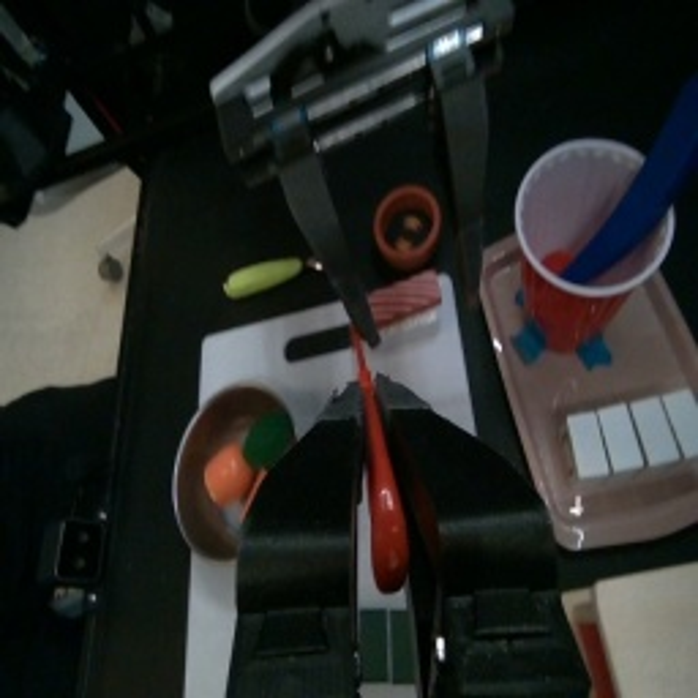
1. Work out whether the pink tray at (x=642, y=470) or the brown bowl at (x=208, y=492) is the more distant one.
Options: the brown bowl | the pink tray
the brown bowl
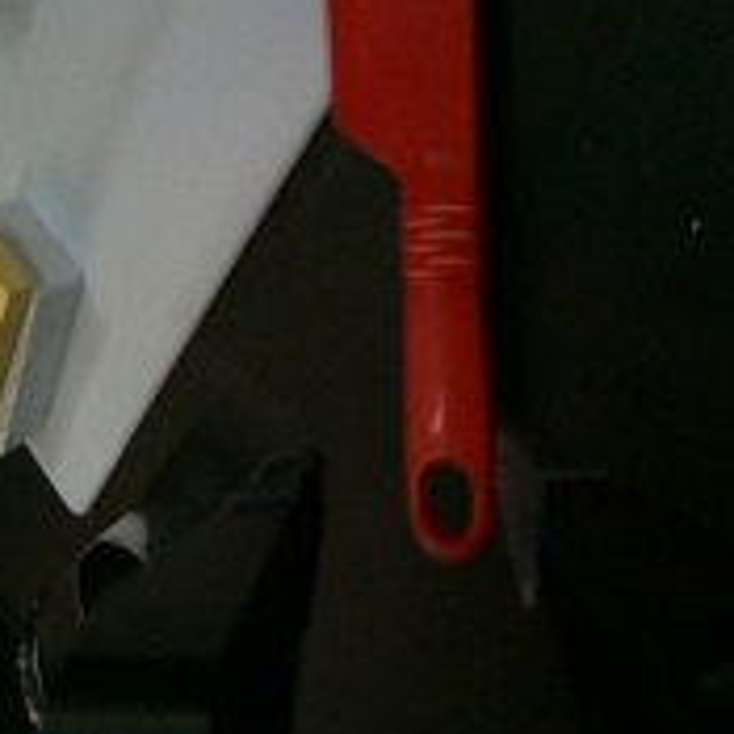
2. Work out whether point (x=39, y=551) or point (x=694, y=77) is the more distant one.
Options: point (x=39, y=551) | point (x=694, y=77)
point (x=39, y=551)
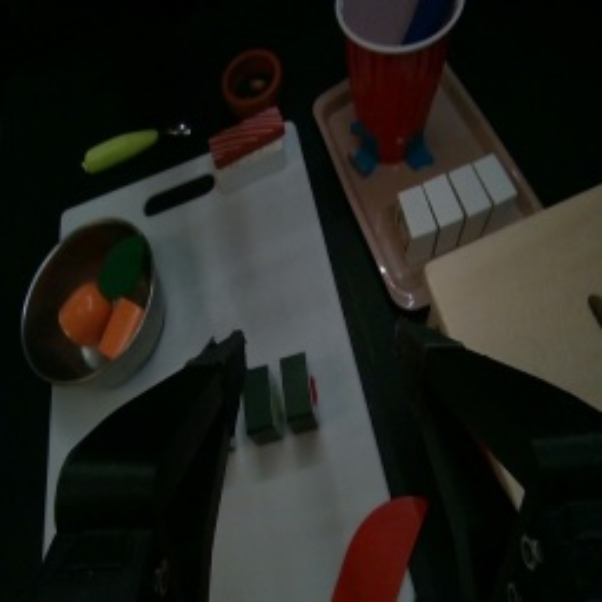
3. Work out whether the tray at (x=457, y=132) or the metal bowl at (x=95, y=295) is the more distant one.
Options: the metal bowl | the tray
the tray
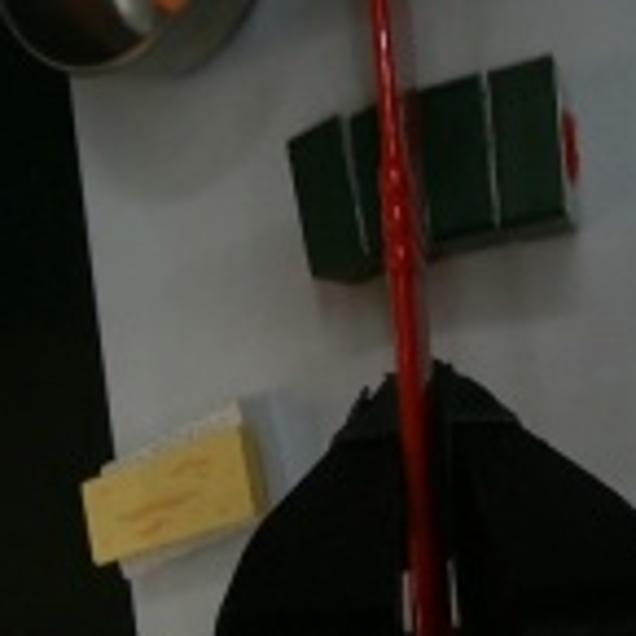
4. Work out whether the green sushi roll at (x=480, y=168) or point (x=282, y=177) is the more distant one.
Options: the green sushi roll at (x=480, y=168) | point (x=282, y=177)
point (x=282, y=177)
